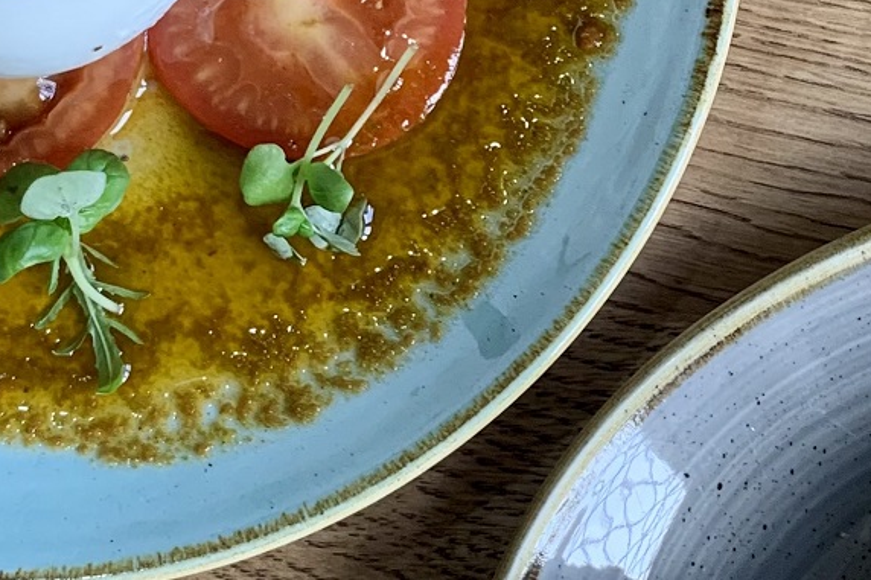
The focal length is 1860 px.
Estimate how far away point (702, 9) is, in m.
0.35
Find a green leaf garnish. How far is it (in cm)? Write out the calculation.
Position in the image: (67, 250)
Edges: (41, 165), (108, 391)
Size in pixels = sqrt((108 - 41)^2 + (391 - 165)^2) = 236 px
Real size: about 4.4 cm
Depth = focal length * real size / size in pixels = 1860 * 4.4 / 236 = 34.7 cm
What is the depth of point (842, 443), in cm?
36.9
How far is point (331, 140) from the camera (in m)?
0.36
